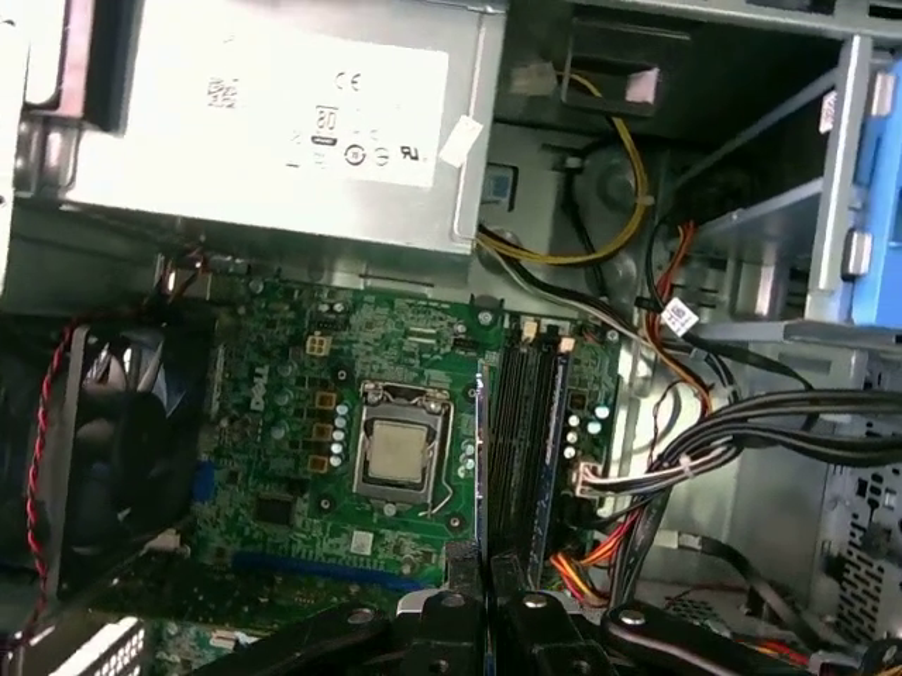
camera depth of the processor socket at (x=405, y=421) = 31.4 cm
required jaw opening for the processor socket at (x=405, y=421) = 5.0 cm
